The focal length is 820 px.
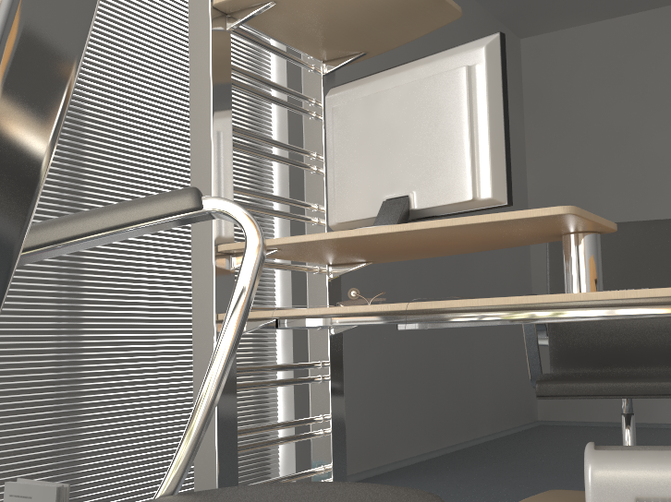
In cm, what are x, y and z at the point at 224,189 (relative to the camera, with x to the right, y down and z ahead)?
(-26, -14, 195)

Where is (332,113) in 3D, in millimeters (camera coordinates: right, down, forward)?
(-7, -340, 2034)

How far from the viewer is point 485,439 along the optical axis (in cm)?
517

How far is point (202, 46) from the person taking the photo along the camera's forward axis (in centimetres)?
198

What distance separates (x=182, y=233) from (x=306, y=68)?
1047 mm

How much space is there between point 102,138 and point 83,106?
12 centimetres

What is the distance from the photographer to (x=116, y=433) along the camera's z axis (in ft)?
9.19

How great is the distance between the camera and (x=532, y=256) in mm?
6214

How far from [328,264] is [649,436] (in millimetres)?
3722

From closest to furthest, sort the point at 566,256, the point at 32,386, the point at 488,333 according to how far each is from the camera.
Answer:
the point at 566,256
the point at 32,386
the point at 488,333

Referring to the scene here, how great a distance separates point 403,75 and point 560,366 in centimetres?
131

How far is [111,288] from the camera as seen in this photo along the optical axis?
285cm

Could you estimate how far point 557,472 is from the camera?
3.91 m

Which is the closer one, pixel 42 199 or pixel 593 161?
pixel 42 199

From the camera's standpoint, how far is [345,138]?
200 cm

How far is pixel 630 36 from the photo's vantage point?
5946mm

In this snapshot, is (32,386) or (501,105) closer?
(501,105)

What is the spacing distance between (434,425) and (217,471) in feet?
9.71

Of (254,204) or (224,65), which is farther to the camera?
(254,204)

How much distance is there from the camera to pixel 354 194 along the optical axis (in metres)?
1.96

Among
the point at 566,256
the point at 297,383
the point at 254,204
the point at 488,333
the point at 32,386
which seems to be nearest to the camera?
the point at 566,256

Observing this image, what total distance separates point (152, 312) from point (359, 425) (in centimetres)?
139

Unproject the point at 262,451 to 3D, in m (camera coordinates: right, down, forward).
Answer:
(-0.31, 0.85, 3.44)
